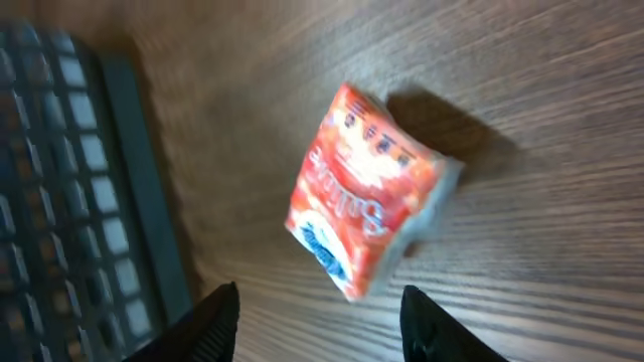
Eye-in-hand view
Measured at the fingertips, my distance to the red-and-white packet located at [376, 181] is 0.04 m.
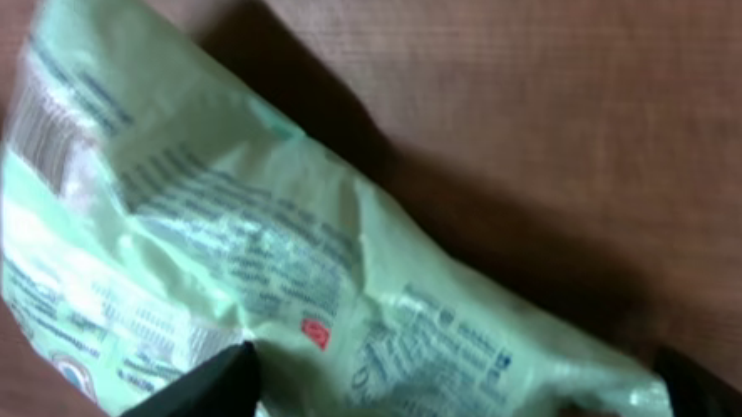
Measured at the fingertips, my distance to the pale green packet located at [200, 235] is 0.05 m.
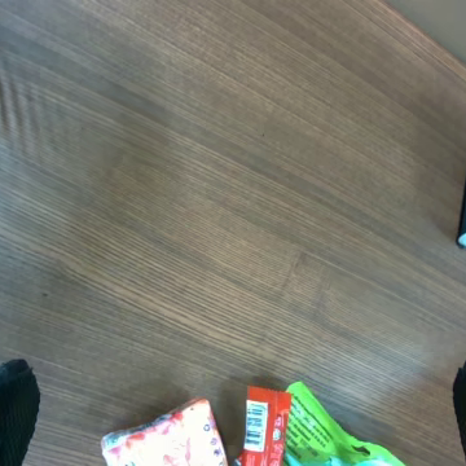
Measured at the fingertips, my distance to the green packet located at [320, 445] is 0.27 m.
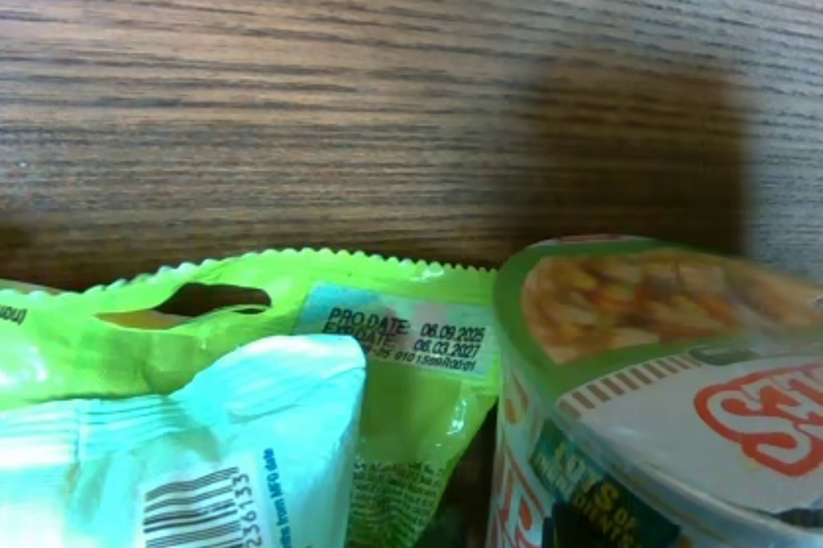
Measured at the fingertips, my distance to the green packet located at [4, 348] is 0.08 m.
